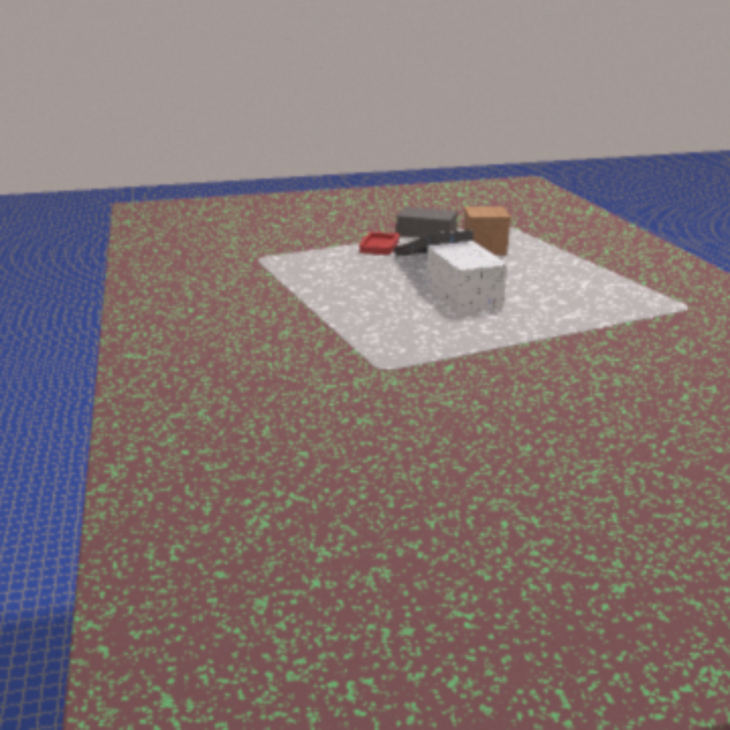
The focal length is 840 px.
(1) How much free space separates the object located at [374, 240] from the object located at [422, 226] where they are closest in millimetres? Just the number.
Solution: 29
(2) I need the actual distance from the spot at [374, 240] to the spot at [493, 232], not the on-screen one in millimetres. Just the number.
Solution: 184
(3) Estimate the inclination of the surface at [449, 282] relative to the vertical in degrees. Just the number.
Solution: 0
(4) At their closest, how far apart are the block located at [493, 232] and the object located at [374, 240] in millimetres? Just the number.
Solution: 96
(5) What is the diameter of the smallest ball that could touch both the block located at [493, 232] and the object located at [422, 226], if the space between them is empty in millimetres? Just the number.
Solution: 26
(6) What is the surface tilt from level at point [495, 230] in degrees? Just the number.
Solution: 90
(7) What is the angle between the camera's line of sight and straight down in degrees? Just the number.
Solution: 65
